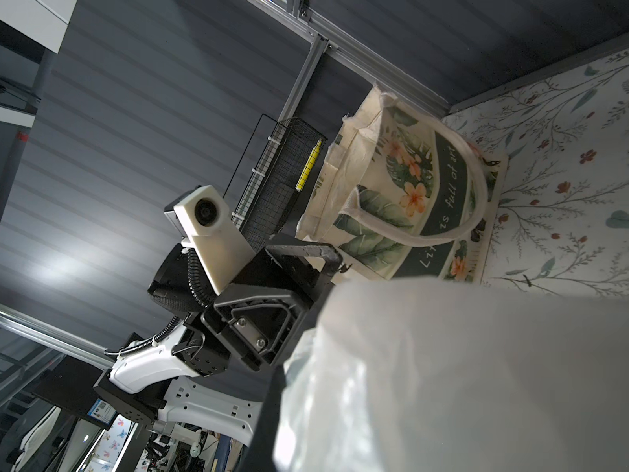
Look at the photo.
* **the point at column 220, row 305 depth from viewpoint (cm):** 18.7
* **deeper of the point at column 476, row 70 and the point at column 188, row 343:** point at column 476, row 70
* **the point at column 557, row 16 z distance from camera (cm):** 42.1
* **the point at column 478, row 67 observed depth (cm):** 57.8
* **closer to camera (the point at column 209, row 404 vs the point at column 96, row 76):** point at column 209, row 404
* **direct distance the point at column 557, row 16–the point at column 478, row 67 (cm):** 16.0
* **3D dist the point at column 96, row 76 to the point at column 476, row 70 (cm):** 88.9
